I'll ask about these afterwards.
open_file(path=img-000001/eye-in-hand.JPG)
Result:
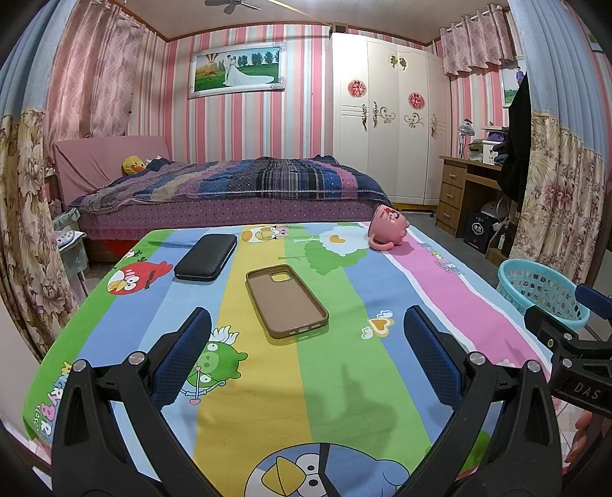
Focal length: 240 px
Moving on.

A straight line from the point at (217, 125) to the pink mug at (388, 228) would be 3.066 m long.
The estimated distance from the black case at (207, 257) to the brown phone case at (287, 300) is 0.181 m.
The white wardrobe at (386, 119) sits 2.316 m from the camera.
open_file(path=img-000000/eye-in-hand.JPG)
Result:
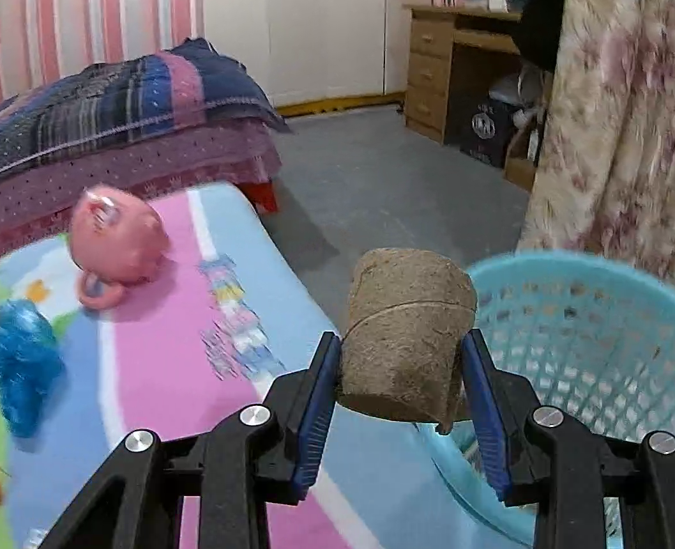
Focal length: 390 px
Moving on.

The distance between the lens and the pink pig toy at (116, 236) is 0.281 m.
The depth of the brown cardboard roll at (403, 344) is 0.109 m.
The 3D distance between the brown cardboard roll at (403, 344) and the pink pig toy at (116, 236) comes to 0.265 m.
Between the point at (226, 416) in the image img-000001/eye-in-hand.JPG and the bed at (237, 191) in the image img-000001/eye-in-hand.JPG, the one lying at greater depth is the bed at (237, 191) in the image img-000001/eye-in-hand.JPG.
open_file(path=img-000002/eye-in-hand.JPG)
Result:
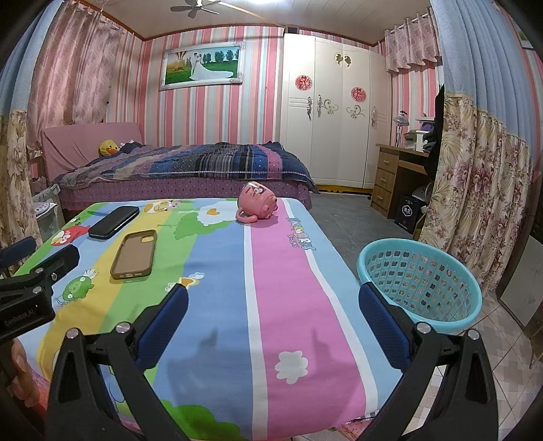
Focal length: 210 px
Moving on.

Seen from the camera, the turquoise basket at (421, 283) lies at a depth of 0.368 m.
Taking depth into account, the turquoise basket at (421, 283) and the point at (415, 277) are 0.021 m apart.
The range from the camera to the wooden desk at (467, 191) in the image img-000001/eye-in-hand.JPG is 1.749 m.
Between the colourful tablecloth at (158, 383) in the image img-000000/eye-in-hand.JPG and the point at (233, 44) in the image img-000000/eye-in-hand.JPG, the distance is 2.319 m.
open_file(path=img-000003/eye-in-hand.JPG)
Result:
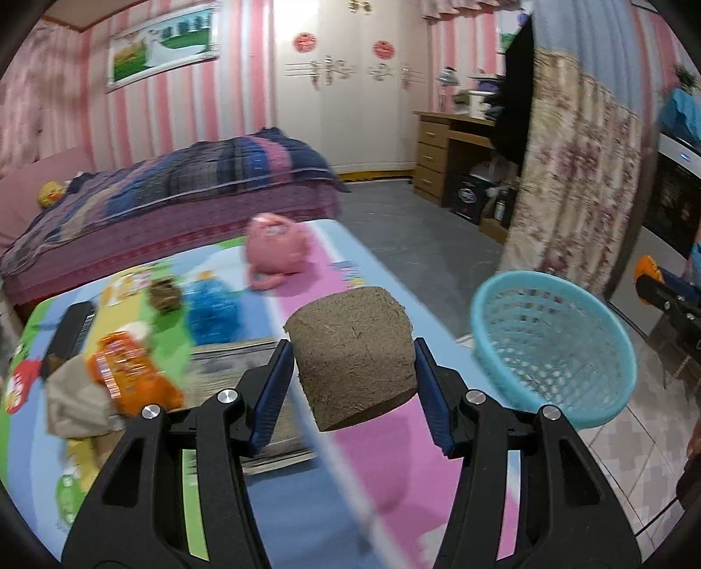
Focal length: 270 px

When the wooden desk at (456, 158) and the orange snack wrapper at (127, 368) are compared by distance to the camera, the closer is the orange snack wrapper.
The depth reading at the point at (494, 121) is 1.192 m.
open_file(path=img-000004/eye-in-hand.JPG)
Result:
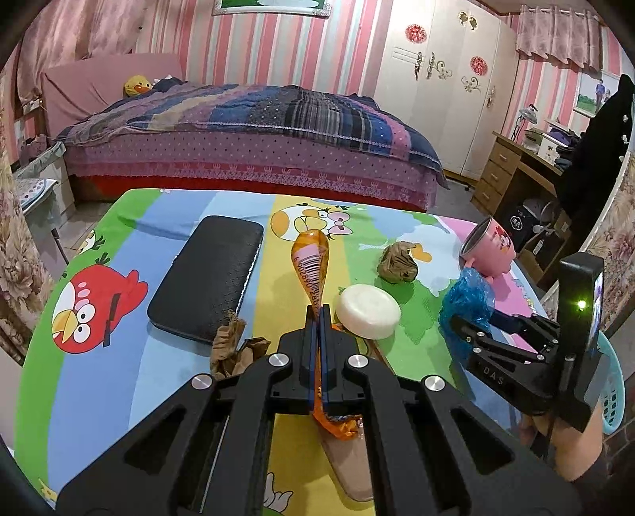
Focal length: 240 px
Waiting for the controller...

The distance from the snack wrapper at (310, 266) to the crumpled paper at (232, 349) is 0.082 m.
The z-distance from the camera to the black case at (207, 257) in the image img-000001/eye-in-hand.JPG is 0.397 m.
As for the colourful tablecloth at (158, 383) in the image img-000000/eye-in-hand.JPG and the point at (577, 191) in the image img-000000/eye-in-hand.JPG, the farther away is the point at (577, 191) in the image img-000000/eye-in-hand.JPG.
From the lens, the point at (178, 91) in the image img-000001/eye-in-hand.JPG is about 2.446 m away.
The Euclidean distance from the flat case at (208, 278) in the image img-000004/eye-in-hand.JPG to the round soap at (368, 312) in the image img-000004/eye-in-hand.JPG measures 0.149 m.
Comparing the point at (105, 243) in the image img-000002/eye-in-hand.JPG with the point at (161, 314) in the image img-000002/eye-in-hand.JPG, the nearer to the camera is the point at (161, 314) in the image img-000002/eye-in-hand.JPG.
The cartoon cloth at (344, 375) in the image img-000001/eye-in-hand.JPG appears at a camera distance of 0.205 m.
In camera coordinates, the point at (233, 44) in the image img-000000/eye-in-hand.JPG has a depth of 2.002 m.
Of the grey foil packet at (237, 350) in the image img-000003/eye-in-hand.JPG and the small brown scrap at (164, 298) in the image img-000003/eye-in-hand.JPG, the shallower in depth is the grey foil packet.
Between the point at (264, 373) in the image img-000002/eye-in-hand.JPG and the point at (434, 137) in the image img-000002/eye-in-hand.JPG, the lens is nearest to the point at (264, 373) in the image img-000002/eye-in-hand.JPG.
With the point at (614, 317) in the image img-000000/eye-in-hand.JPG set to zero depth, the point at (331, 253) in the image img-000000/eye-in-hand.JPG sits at 0.928 m.
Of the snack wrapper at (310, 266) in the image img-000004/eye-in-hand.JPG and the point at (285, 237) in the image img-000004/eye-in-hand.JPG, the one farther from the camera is the point at (285, 237) in the image img-000004/eye-in-hand.JPG.
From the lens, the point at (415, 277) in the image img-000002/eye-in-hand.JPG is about 0.379 m away.
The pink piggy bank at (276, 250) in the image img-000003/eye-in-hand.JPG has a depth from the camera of 0.328 m.
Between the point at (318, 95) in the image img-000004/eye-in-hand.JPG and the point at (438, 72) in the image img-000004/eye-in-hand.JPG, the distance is 1.281 m.
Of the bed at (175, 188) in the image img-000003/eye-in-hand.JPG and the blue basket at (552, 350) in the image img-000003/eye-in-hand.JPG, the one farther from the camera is the bed.
